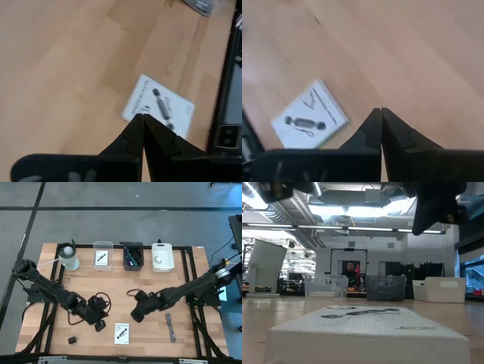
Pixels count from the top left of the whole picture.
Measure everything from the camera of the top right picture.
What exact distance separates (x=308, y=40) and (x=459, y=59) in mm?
235

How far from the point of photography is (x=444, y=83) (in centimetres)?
21.1

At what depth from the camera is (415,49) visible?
0.225m

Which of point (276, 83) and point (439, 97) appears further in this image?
point (276, 83)

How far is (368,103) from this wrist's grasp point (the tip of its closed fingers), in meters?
0.134

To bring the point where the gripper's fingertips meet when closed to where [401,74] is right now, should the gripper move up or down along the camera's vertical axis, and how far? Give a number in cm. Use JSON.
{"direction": "up", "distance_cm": 4.1}

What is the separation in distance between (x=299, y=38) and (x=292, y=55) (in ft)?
0.111

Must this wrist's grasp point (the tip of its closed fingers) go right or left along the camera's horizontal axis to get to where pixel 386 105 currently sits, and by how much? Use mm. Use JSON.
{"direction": "right", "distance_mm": 24}

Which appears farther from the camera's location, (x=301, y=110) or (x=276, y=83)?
(x=276, y=83)

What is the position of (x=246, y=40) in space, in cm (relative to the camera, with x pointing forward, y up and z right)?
(33.3, 10.4, -23.9)

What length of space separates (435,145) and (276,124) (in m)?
0.279

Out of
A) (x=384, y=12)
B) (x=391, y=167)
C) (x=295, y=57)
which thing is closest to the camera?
(x=391, y=167)

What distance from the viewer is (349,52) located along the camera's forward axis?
0.257 metres

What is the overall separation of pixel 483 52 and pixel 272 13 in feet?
1.176

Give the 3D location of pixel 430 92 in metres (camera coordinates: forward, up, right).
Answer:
(0.216, -0.002, 0.089)

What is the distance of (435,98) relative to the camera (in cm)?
21.4

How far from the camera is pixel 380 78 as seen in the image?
23.9 cm

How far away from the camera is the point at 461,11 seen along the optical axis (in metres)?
0.209

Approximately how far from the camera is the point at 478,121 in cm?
19.7

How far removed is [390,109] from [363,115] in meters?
0.042

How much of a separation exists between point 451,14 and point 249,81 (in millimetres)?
369

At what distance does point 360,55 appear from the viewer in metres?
0.251

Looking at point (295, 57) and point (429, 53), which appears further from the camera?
point (295, 57)

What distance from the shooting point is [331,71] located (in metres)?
0.266

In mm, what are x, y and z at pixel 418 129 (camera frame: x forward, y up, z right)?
(219, -52, 74)

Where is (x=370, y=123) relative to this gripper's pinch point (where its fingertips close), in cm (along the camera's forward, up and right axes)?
(-2.8, 0.2, -0.7)

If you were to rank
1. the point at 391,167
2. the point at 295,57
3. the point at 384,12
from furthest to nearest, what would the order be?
the point at 295,57, the point at 384,12, the point at 391,167
